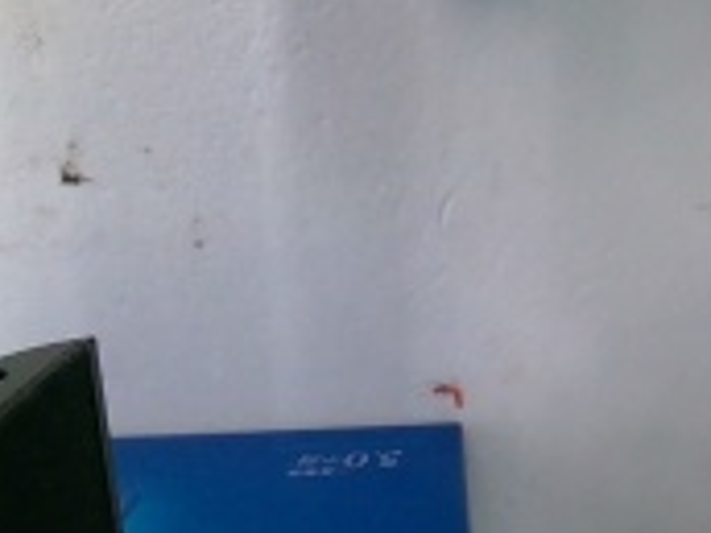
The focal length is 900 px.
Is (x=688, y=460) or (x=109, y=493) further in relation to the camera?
(x=688, y=460)

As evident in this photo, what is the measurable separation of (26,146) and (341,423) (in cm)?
12.9

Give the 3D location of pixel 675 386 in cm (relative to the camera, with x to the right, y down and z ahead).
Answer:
(10.6, 3.9, 28.6)

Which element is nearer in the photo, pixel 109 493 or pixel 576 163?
pixel 109 493

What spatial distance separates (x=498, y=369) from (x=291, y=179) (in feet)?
0.29

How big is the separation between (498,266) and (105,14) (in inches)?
5.46

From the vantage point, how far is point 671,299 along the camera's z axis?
28.1cm

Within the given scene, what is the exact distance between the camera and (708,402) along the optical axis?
0.29 meters

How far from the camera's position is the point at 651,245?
0.912 ft

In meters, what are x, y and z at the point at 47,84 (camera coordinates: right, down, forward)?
(-0.091, -0.053, 0.286)

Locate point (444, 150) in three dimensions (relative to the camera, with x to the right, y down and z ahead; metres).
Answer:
(0.028, -0.035, 0.279)

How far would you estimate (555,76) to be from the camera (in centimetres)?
27.1

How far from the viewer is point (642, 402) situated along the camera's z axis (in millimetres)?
288

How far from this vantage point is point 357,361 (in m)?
0.29

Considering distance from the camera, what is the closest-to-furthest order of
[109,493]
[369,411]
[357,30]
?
[109,493]
[357,30]
[369,411]

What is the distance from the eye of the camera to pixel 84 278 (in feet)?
0.97

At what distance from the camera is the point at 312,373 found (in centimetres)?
29.6

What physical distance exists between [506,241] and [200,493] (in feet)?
0.39

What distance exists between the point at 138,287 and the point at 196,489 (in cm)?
7.1

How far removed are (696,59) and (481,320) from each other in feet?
0.34

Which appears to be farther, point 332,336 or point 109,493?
point 332,336

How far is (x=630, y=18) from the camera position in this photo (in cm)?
26.6

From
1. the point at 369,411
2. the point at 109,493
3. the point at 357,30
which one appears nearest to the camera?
the point at 109,493
